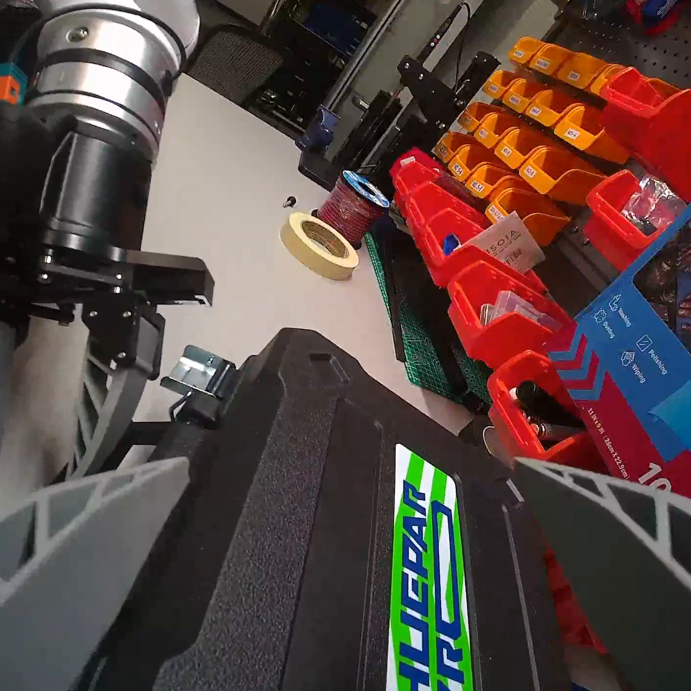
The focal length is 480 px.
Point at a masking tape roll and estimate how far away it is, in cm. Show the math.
Location: (314, 241)
Opposite edges: (283, 223), (353, 269)
Size in the image = sqrt((353 - 283)^2 + (269 - 223)^2) = 84 px
Real size: about 11.1 cm
Depth = focal length * real size / size in the image = 480 * 11.1 / 84 = 63.4 cm
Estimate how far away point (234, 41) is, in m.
1.559
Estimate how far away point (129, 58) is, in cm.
22.4
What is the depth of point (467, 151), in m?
0.862
